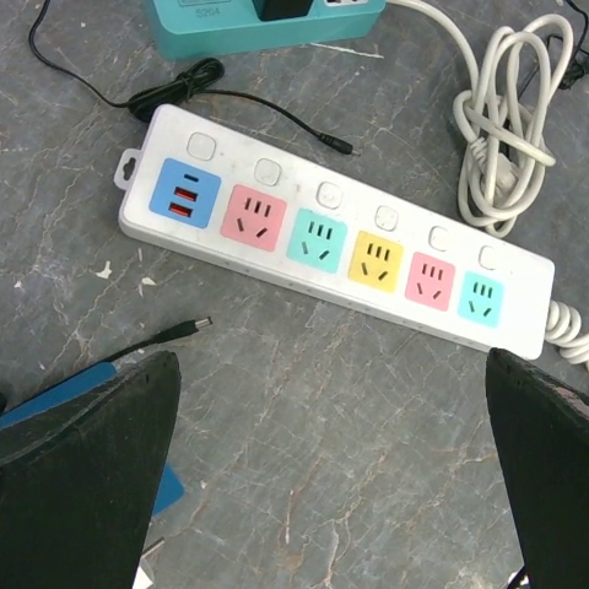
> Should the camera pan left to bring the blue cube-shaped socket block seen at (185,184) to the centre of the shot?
yes
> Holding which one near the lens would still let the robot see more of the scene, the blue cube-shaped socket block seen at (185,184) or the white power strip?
the blue cube-shaped socket block
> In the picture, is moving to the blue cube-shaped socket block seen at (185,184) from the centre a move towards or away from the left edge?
towards
